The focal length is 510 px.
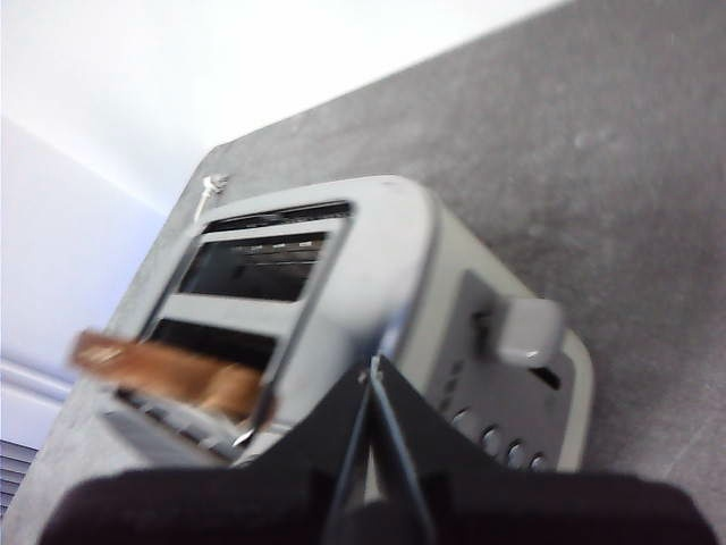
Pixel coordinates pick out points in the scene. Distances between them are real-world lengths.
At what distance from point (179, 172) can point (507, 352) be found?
103.4cm

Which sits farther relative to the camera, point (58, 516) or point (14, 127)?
point (14, 127)

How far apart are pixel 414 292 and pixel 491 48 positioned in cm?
45.8

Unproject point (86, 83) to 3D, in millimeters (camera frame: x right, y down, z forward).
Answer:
(-498, -327, 897)

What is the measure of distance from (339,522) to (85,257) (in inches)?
43.80

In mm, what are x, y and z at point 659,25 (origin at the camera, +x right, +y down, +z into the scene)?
(229, -196, 408)

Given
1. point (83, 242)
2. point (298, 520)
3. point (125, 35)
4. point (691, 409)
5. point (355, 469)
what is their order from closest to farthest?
point (298, 520) < point (355, 469) < point (691, 409) < point (125, 35) < point (83, 242)

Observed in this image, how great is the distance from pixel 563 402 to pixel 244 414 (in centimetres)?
15.4

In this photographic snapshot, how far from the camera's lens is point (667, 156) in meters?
0.35

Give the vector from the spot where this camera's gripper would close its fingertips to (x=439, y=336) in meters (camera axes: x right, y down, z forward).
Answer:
(0.024, -0.005, 0.070)

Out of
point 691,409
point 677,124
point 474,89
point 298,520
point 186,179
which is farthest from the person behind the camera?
point 186,179

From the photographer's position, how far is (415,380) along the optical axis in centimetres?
18.5

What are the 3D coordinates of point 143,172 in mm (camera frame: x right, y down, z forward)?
(-468, -202, 1051)

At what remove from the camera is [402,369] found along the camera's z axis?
0.18 metres

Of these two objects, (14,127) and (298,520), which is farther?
(14,127)

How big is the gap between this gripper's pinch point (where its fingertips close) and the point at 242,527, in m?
0.07

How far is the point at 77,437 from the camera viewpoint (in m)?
0.78

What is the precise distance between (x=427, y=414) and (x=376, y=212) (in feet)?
0.42

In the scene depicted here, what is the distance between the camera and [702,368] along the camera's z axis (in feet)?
0.89

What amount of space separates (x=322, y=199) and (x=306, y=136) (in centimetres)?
55.6

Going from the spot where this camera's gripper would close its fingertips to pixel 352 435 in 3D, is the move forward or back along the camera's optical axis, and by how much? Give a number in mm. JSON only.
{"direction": "back", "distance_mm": 33}

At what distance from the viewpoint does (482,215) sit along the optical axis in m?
0.44

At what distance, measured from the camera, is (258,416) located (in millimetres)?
199

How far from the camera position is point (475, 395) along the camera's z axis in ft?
0.68

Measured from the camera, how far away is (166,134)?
1.02m

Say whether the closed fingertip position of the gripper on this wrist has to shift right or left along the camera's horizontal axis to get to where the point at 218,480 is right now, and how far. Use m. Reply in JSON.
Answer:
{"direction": "left", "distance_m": 0.018}

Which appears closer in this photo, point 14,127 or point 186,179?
point 14,127
